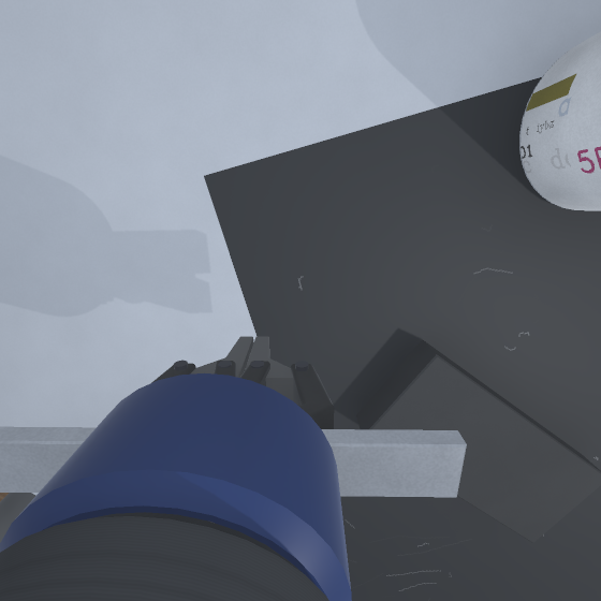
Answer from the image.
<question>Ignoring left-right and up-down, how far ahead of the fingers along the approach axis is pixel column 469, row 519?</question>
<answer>around 0.038 m</answer>
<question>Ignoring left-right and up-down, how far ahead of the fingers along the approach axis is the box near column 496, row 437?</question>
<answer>around 0.020 m</answer>
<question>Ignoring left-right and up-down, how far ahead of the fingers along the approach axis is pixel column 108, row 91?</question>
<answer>around 0.041 m</answer>
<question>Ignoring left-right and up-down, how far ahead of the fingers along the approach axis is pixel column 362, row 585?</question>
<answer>around 0.033 m</answer>
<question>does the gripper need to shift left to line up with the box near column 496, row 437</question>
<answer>no</answer>
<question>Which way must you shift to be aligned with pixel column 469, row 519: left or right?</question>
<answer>right</answer>
